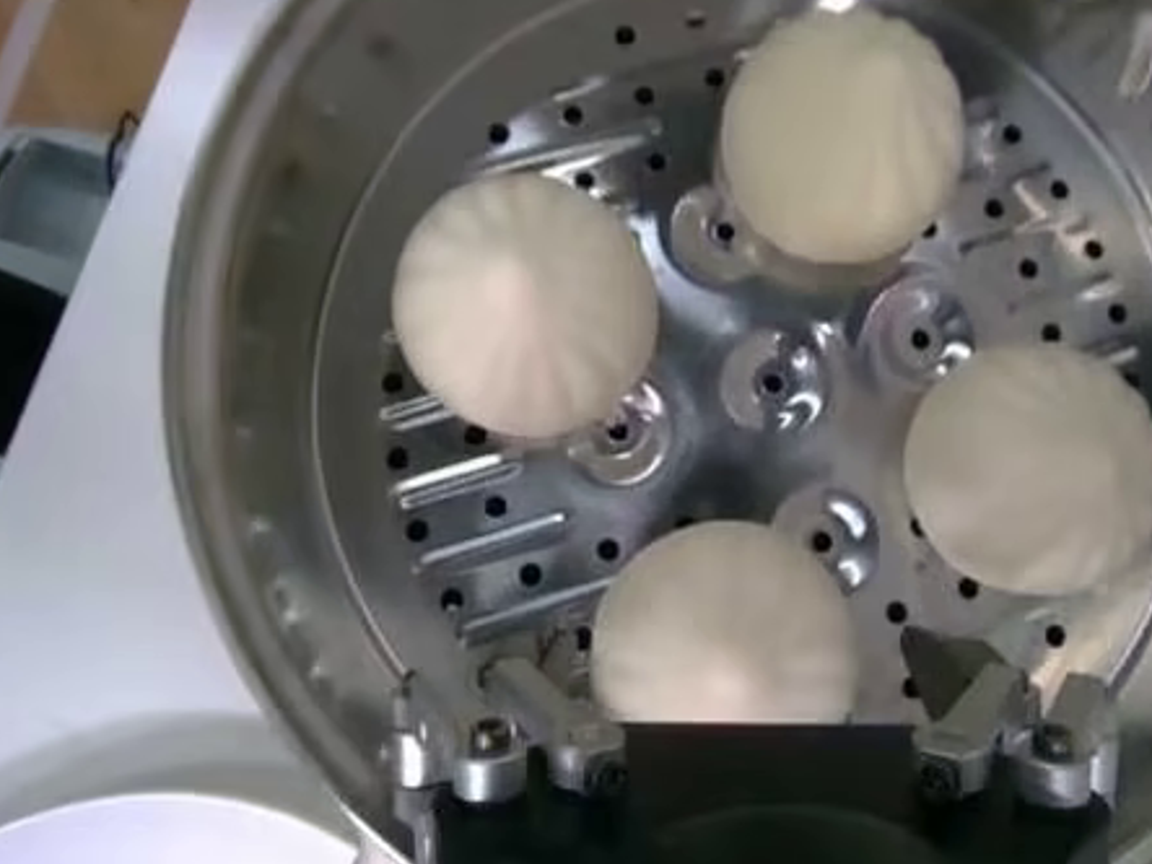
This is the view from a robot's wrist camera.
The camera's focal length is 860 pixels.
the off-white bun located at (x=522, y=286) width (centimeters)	7
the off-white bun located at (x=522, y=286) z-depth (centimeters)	23
